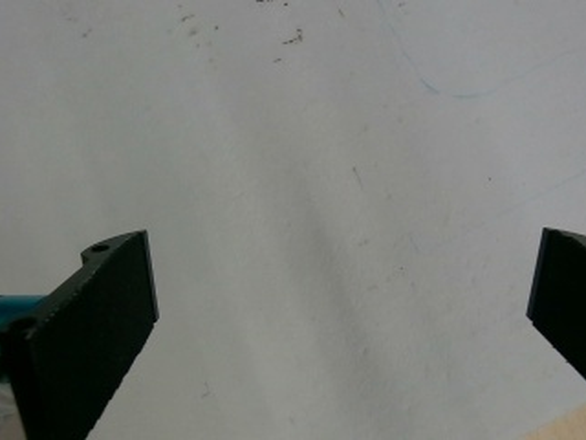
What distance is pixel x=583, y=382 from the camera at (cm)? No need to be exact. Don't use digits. twenty-three centimetres
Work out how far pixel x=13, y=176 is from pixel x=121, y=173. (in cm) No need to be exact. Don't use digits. seven centimetres
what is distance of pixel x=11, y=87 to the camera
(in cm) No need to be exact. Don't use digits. twenty-five centimetres
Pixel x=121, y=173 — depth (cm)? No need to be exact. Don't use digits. twenty-five centimetres
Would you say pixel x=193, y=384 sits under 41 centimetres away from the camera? yes
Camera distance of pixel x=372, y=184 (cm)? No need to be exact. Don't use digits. twenty-four centimetres
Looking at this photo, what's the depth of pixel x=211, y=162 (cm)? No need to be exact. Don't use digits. twenty-five centimetres
